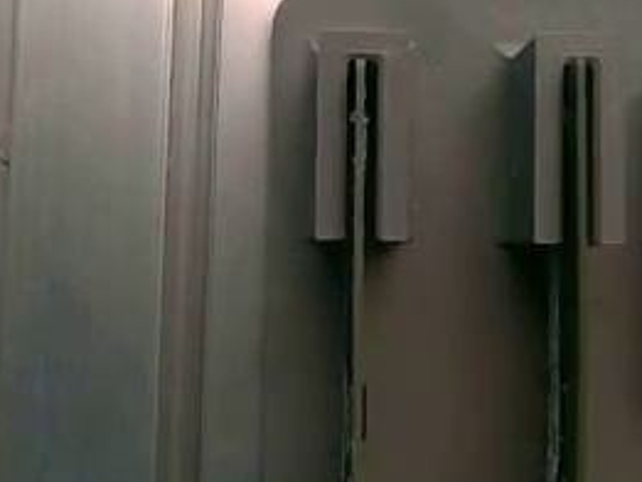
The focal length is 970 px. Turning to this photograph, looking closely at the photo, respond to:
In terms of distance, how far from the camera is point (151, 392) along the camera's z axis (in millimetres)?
192

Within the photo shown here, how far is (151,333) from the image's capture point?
19.2 cm

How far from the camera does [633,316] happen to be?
18.2cm

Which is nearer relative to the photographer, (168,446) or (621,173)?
(621,173)

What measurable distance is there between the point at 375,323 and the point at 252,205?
1.31 inches

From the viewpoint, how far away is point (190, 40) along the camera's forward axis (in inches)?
7.61

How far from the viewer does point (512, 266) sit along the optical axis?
0.599 ft

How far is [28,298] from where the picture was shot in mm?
192

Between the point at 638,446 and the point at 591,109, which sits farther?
the point at 638,446

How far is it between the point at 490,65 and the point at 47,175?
89mm

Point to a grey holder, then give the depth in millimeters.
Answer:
(475, 419), 183 millimeters

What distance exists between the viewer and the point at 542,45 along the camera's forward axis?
0.536ft

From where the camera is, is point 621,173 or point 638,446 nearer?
point 621,173

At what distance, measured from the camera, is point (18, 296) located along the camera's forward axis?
0.629ft

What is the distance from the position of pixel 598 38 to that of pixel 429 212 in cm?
4.4

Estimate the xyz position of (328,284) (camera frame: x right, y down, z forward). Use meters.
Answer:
(0.001, 0.008, 0.185)

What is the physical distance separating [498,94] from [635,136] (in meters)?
0.027

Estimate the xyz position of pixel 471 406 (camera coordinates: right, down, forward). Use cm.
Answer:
(2.8, 3.1, 18.3)
